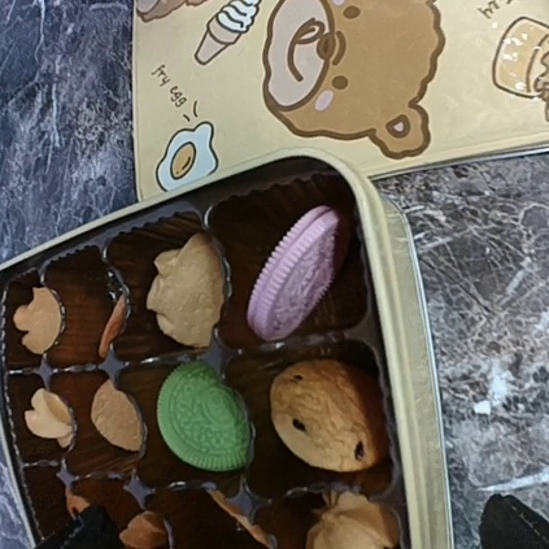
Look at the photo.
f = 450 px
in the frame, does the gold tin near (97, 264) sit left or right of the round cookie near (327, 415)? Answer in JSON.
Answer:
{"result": "left"}
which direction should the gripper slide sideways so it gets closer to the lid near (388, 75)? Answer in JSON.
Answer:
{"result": "right"}
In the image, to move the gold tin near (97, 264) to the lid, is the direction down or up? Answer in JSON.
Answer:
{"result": "up"}
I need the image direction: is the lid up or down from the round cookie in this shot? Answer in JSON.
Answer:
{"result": "up"}
